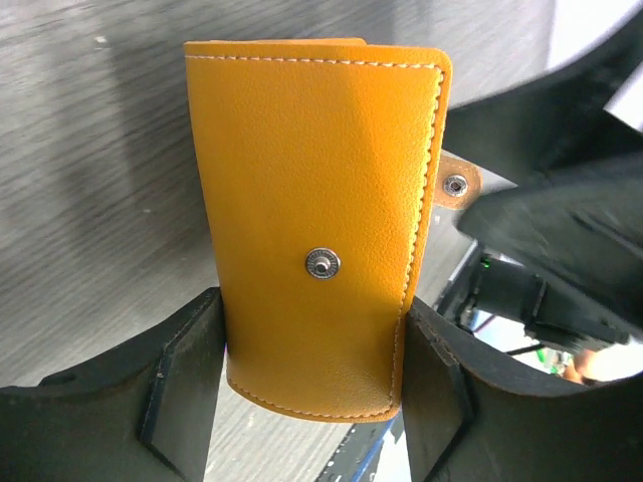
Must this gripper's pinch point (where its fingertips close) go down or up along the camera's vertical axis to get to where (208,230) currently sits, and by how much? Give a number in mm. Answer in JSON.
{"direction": "up", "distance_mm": 23}

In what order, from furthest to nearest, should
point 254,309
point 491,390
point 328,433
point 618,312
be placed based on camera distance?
point 328,433, point 618,312, point 254,309, point 491,390

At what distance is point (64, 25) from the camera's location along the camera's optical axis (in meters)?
0.112

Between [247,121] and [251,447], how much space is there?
19.4cm

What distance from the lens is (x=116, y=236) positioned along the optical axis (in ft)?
0.455

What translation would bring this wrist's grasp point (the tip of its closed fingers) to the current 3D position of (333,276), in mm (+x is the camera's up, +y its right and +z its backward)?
(10, 9, 38)

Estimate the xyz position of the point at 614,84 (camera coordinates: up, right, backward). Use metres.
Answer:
(0.073, 0.137, -0.204)

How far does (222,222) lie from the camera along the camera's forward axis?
11.3 cm

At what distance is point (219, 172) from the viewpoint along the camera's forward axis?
0.346 feet

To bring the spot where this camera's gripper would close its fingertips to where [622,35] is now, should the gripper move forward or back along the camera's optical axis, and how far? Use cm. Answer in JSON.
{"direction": "forward", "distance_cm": 4.9}

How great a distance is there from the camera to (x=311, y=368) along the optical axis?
0.125 metres

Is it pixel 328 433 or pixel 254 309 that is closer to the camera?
pixel 254 309

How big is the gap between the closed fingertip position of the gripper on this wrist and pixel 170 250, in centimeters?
5.2

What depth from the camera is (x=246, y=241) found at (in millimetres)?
112

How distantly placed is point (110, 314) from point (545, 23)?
575 mm

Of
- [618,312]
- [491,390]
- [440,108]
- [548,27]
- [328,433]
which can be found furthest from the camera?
[548,27]

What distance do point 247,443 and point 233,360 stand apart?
0.383 ft

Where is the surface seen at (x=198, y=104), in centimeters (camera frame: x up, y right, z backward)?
(3.2, -2.9, -10.1)

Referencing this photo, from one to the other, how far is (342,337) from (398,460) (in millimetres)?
384

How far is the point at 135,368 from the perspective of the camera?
78 millimetres

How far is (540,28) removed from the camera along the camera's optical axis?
50.4 cm

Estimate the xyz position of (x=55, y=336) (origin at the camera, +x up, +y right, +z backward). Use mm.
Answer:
(-29, -81, -131)

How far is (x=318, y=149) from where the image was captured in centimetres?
9.8

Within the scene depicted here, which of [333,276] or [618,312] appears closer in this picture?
[333,276]

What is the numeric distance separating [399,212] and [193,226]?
0.296ft

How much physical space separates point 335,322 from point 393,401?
0.034 metres

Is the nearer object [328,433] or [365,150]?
[365,150]
